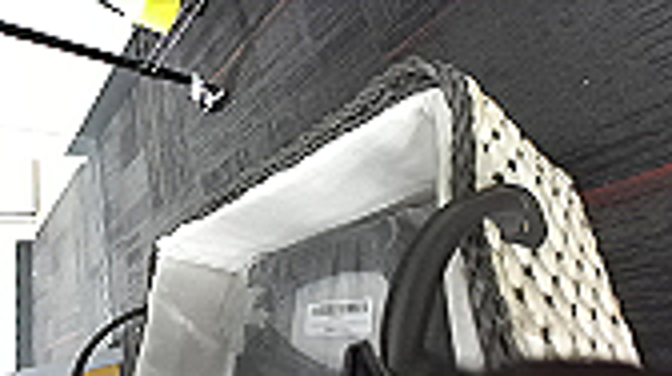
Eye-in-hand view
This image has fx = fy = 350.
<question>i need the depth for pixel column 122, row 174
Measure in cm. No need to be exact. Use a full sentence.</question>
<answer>Pixel column 122, row 174 sits 146 cm from the camera.</answer>
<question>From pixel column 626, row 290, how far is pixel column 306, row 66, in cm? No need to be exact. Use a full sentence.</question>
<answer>A straight line from pixel column 626, row 290 to pixel column 306, row 66 would be 64 cm long.</answer>
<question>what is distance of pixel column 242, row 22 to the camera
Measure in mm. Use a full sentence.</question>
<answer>The depth of pixel column 242, row 22 is 909 mm.</answer>
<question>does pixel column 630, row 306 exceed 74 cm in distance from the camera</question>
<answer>No</answer>
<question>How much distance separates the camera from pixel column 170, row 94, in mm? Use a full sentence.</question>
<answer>From where the picture was taken, pixel column 170, row 94 is about 1170 mm away.</answer>
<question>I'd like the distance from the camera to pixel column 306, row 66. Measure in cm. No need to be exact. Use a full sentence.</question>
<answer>Measured from the camera, pixel column 306, row 66 is 74 cm away.</answer>
